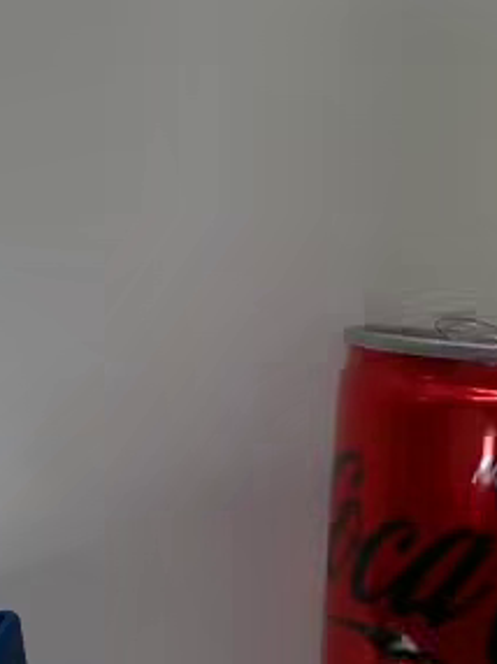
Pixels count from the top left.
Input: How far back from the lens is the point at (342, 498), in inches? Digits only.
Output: 5.5
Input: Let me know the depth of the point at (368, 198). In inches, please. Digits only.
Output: 6.6
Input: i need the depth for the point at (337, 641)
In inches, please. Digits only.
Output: 5.5
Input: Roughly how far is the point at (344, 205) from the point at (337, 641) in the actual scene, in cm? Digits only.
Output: 7.7
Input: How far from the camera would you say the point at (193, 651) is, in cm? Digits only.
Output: 16.8
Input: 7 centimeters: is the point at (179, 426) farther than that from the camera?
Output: Yes.
